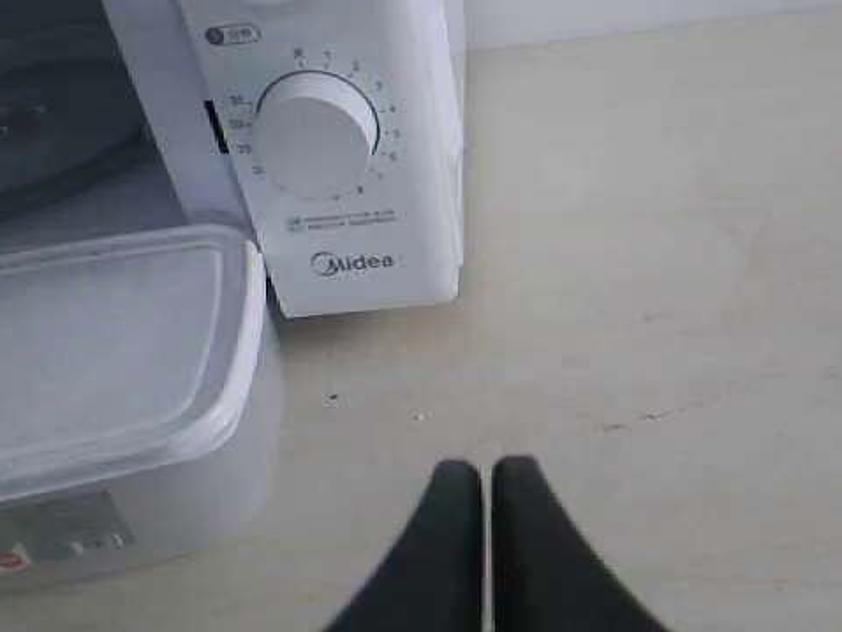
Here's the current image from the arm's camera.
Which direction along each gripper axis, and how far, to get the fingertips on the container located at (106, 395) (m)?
0.131 metres to the left / 0.070 metres down / 0.173 metres forward.

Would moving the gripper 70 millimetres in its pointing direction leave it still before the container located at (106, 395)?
Yes.

